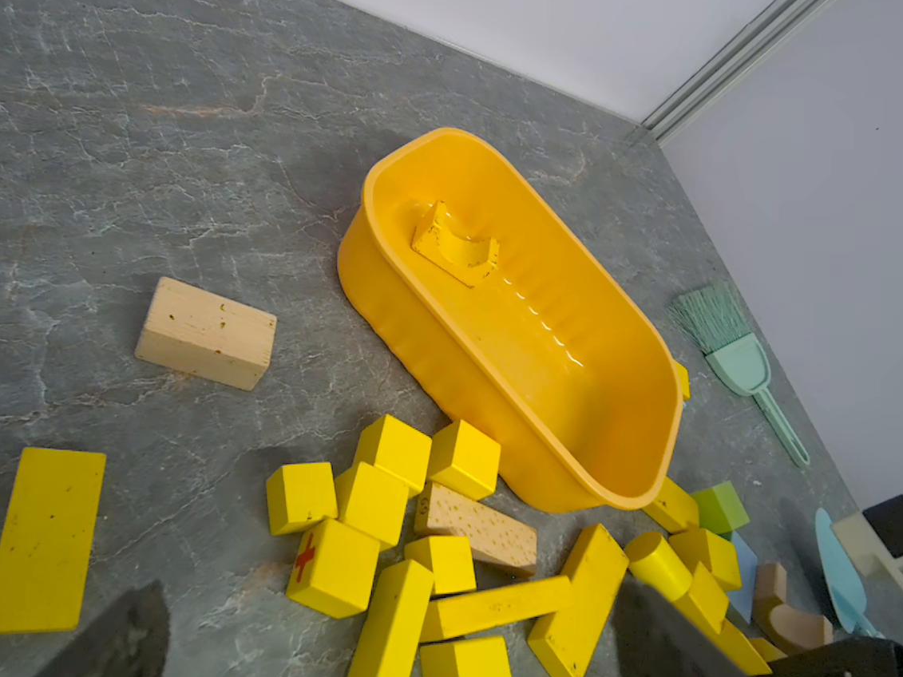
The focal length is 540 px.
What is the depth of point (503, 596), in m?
0.267
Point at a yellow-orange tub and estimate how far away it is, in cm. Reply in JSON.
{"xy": [526, 343], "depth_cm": 41.1}
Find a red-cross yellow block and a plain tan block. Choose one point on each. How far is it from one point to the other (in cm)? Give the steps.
Red-cross yellow block: at (334, 563), depth: about 23.6 cm
Plain tan block: at (207, 336), depth: about 25.5 cm
Gap in the image plane: about 11.1 cm
Depth gap = 25.5 - 23.6 = 1.9 cm
Straight-line distance = sqrt(gap in the image plane^2 + depth gap^2) = sqrt(11.1^2 + 1.9^2) = 11.3 cm
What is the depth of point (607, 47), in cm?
68.3
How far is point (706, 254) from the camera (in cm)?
68.5
